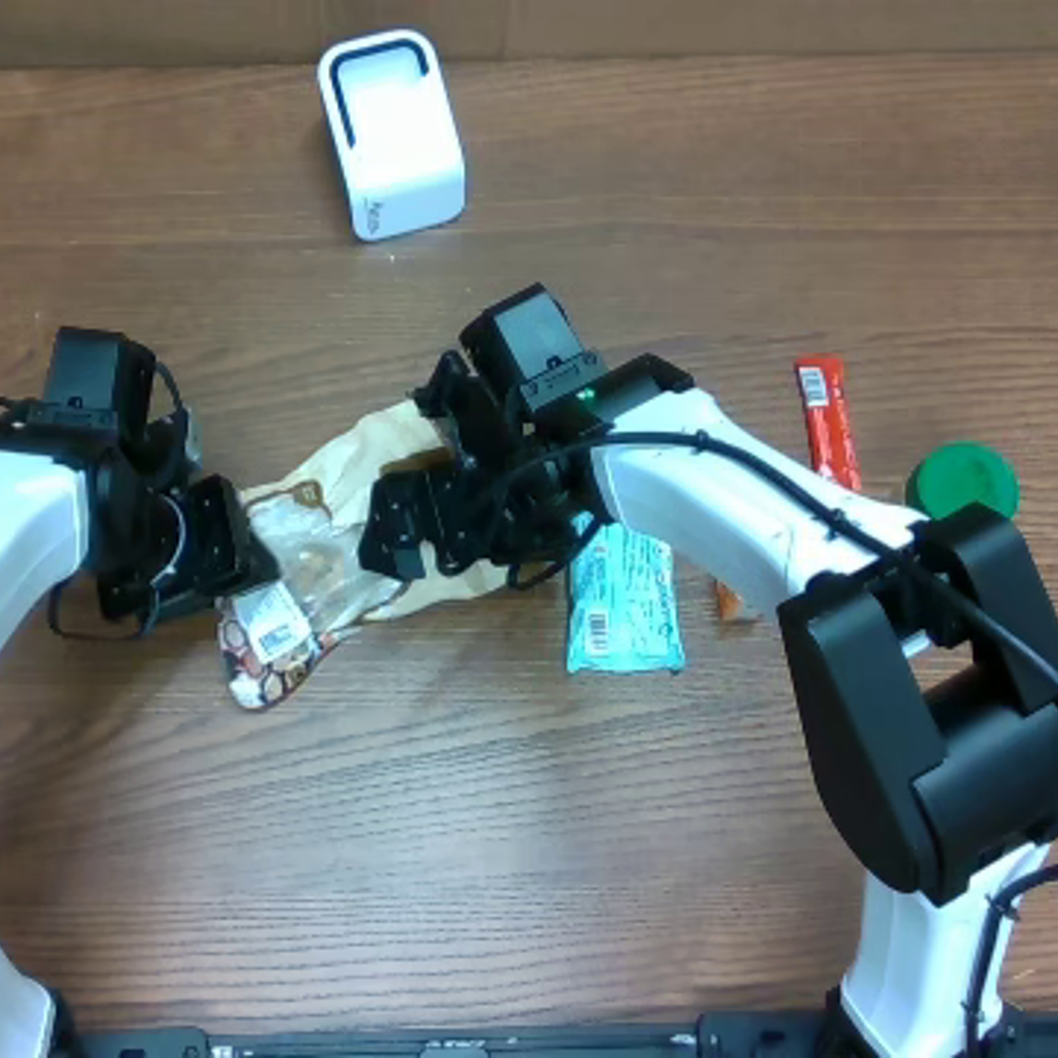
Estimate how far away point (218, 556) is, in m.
0.81
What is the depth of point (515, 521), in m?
0.80
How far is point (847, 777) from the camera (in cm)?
51.4
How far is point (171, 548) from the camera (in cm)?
79.0
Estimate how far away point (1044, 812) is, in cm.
51.1
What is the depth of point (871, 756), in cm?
48.6
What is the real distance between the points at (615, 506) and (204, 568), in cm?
27.0
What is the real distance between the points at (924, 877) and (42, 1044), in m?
0.43
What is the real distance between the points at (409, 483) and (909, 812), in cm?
41.3
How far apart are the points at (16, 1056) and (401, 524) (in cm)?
36.5
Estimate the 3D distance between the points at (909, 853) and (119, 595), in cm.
50.0
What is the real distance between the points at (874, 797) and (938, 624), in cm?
8.2
